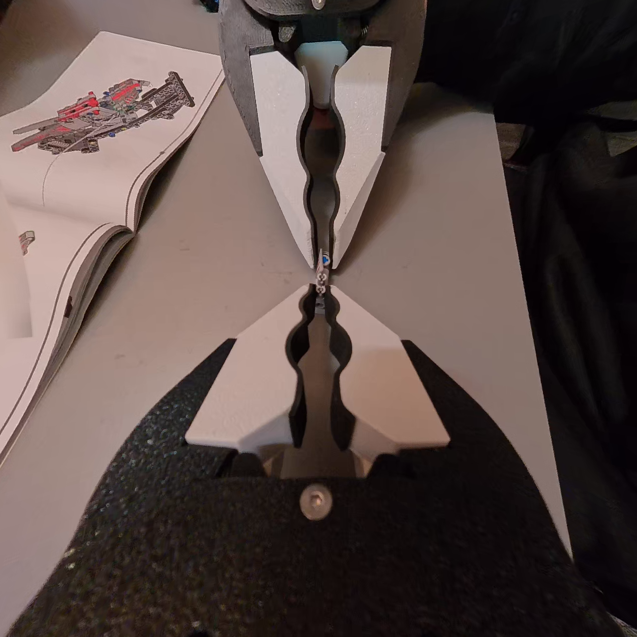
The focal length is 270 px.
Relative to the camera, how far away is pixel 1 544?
12.0 cm

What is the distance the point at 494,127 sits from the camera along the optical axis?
0.226 meters

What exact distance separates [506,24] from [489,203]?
0.115 metres

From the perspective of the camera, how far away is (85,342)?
15.1cm

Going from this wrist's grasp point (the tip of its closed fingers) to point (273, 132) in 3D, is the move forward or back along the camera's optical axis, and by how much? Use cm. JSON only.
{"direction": "back", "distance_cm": 2.0}

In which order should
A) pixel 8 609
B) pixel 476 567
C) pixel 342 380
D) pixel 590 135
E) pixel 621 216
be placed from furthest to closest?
pixel 590 135 → pixel 621 216 → pixel 8 609 → pixel 342 380 → pixel 476 567

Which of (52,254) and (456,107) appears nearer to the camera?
(52,254)

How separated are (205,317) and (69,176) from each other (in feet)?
0.433

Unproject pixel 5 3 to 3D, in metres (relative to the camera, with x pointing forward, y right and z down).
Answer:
(0.246, -0.289, -0.290)

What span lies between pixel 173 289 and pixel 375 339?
0.132 meters

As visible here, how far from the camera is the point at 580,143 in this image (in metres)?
0.226

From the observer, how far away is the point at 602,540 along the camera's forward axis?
18.6 centimetres

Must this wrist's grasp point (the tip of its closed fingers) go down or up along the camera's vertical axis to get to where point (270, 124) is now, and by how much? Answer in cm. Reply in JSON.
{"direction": "up", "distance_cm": 8.1}

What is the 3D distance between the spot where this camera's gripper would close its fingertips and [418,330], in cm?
6.6

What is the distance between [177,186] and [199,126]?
0.062 meters

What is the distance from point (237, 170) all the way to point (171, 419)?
18.9 centimetres

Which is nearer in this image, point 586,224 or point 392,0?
point 392,0

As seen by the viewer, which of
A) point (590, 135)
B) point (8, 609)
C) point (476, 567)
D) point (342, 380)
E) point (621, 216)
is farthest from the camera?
point (590, 135)

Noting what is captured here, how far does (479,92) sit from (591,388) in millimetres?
251

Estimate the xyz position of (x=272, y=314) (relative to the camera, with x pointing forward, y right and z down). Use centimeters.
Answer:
(11.3, -1.9, -0.2)

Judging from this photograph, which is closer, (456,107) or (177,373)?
(177,373)

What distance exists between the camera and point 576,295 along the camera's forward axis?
0.637ft

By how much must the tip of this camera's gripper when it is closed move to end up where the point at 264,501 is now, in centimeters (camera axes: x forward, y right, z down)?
(-10.3, -1.0, 4.9)

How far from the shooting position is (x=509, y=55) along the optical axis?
19.8 centimetres

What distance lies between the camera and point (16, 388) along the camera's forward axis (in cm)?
13.9

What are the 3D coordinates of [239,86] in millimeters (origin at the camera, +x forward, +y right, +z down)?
(127, -38, -110)

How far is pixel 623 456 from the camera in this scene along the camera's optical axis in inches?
7.20
